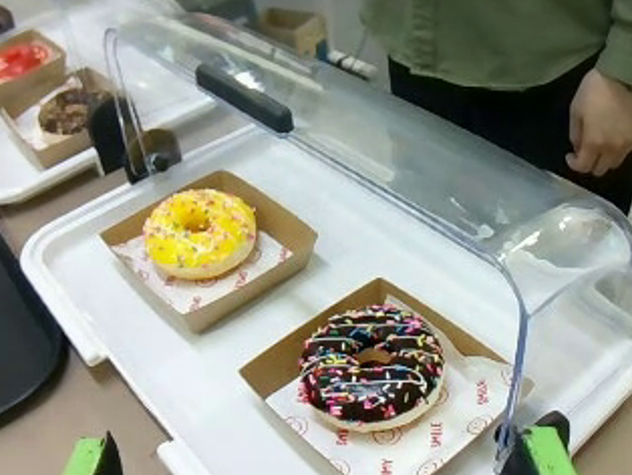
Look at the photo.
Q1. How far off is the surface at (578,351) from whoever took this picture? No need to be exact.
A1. From the viewpoint of this photo, the surface at (578,351) is 40 centimeters away.

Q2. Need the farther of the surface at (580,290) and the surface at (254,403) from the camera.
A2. Comparing how far the surface at (580,290) and the surface at (254,403) are from the camera, the farther is the surface at (254,403).

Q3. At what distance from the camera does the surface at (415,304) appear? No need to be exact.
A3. The depth of the surface at (415,304) is 51 centimeters.

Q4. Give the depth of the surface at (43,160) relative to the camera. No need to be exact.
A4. From the viewpoint of this photo, the surface at (43,160) is 74 centimeters away.

